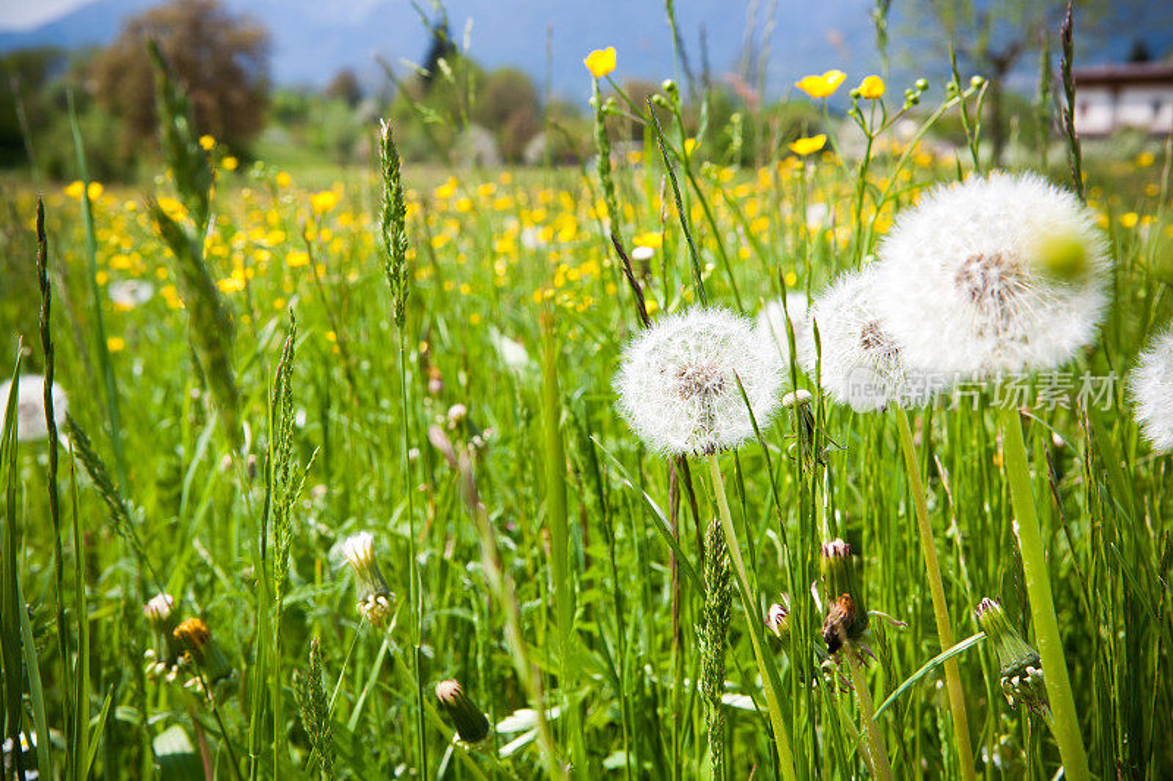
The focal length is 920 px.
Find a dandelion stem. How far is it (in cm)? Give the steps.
Position in the image: (937, 598)
Endpoints: (902, 408), (969, 777)
Size in pixels = sqrt((969 - 902)^2 + (777 - 408)^2) = 375 px
Physical size: about 8.8 cm
Depth = focal length * physical size / size in pixels = 920 * 8.8 / 375 = 21.6 cm
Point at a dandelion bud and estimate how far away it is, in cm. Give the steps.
Position in the image: (1013, 658)
Endpoints: (984, 600), (1040, 711)
Size in pixels = sqrt((1040 - 984)^2 + (711 - 600)^2) = 124 px
Physical size: about 3.1 cm
Depth = focal length * physical size / size in pixels = 920 * 3.1 / 124 = 23.0 cm
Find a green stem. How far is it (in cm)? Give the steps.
Position in the image: (1043, 601)
Endpoints: (1008, 408), (1078, 780)
Size in pixels = sqrt((1078 - 1008)^2 + (780 - 408)^2) = 379 px
Physical size: about 8.1 cm
Depth = focal length * physical size / size in pixels = 920 * 8.1 / 379 = 19.7 cm
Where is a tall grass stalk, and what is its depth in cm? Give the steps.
Position in the image: (96, 299)
Endpoints: (69, 94), (122, 484)
Size in pixels = sqrt((122 - 69)^2 + (484 - 94)^2) = 394 px
Physical size: about 10.7 cm
Depth = focal length * physical size / size in pixels = 920 * 10.7 / 394 = 25.0 cm
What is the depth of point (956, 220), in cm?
21.1
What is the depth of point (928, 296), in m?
0.207
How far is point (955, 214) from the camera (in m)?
0.212
